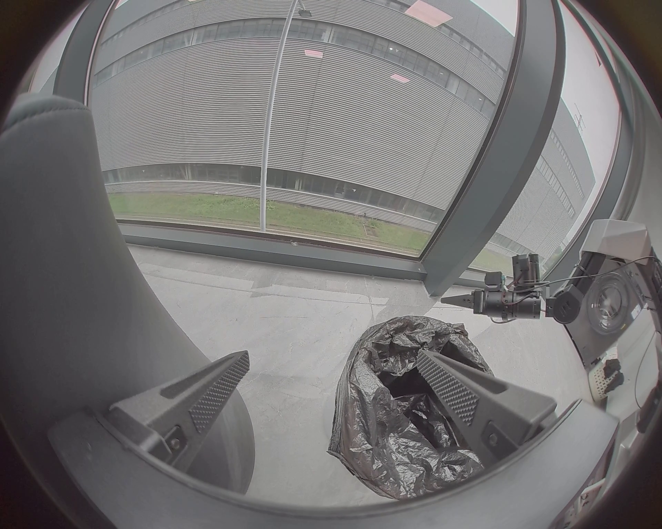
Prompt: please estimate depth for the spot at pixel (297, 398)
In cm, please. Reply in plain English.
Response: From where the picture was taken, the spot at pixel (297, 398) is about 30.7cm away.

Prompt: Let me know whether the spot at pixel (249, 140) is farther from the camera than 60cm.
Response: No

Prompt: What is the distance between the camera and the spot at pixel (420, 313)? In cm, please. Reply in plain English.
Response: The depth of the spot at pixel (420, 313) is 55.2cm.

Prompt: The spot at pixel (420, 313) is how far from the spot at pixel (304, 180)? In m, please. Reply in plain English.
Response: The segment joining the spot at pixel (304, 180) and the spot at pixel (420, 313) has a length of 0.557m.

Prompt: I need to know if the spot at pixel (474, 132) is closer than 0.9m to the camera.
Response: Yes

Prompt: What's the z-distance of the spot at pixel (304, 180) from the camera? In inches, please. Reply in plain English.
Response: The camera is separated from the spot at pixel (304, 180) by 19.2in.

